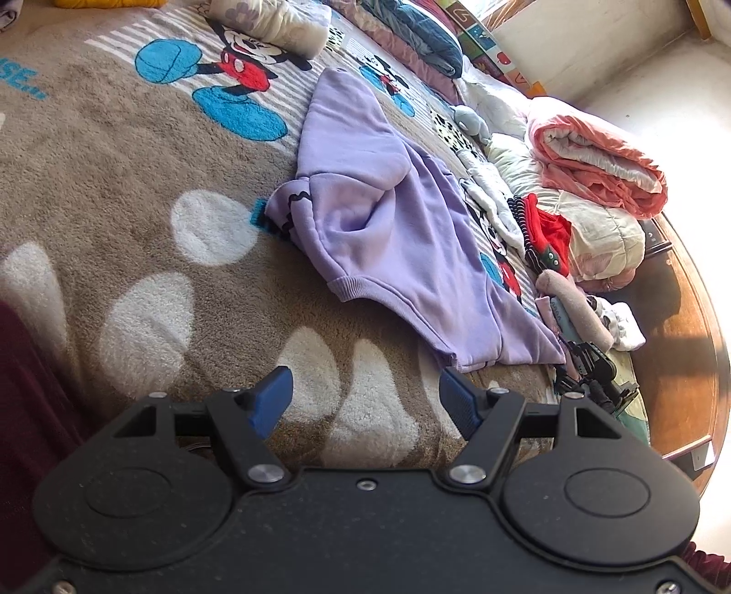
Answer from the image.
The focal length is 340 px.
Where in the image can you see the lilac sweatshirt?
389,228
Work out how far pixel 331,357 is from the camera's viewpoint.
26.5 centimeters
Which is at less depth: pixel 298,457 or pixel 338,186?
pixel 298,457
At which pixel can you see the Mickey Mouse blanket, and how far away, in centimetres?
114,182, 18.3 centimeters
Taking depth into account, what's the distance between pixel 81,201 and the rolled orange quilt at pixel 599,160?
128.5 centimeters
